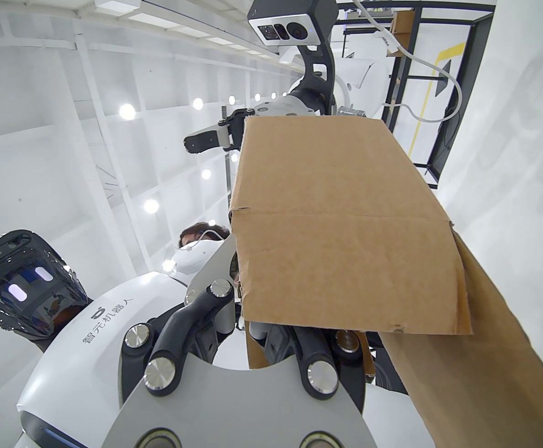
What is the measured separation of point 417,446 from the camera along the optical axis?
24.0cm

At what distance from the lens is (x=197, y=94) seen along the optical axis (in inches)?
171.87

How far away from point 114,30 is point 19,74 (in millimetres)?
1499

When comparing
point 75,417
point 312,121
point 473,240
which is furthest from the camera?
point 473,240

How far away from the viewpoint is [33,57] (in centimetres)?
212.6

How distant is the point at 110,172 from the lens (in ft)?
10.047

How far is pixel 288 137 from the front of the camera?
0.325 feet

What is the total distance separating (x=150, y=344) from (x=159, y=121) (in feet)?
15.161

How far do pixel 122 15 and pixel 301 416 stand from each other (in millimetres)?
4604

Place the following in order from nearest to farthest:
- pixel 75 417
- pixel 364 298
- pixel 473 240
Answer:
pixel 364 298
pixel 75 417
pixel 473 240

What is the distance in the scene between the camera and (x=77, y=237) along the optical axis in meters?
2.825

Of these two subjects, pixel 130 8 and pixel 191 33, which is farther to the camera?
pixel 191 33

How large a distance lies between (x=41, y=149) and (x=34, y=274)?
3.335 m

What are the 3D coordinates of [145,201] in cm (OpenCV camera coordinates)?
(-233.9, -37.3, 373.4)

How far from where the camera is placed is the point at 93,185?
2.748 metres

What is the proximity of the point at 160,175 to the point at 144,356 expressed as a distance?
4.520m

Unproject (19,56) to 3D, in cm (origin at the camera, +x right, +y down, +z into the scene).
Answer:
(-289.7, -198.0, 200.3)

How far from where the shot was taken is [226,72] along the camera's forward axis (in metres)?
4.969

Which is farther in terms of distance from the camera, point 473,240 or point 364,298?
point 473,240

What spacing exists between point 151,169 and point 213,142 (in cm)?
418.9

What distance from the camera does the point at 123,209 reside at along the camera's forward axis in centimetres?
333.2

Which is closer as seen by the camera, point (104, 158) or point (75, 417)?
point (75, 417)

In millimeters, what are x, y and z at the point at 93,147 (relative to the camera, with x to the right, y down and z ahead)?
(-2569, -1082, 2819)
